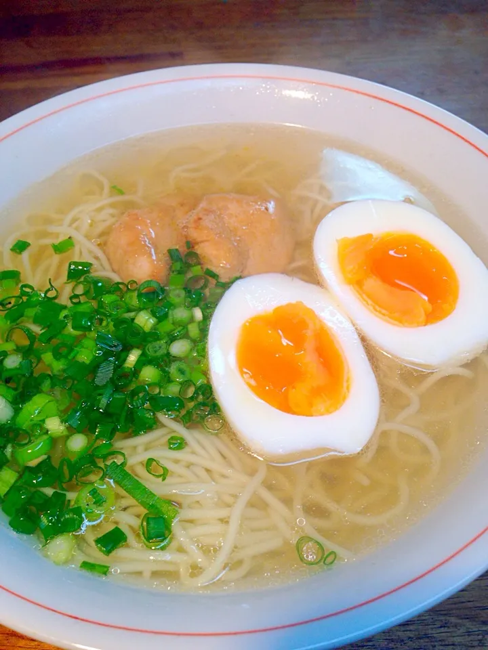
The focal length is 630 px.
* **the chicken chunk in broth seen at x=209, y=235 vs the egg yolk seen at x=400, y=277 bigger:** the chicken chunk in broth
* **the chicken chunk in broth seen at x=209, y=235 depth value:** 19.6 centimetres
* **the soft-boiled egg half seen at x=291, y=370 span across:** 4.1 centimetres
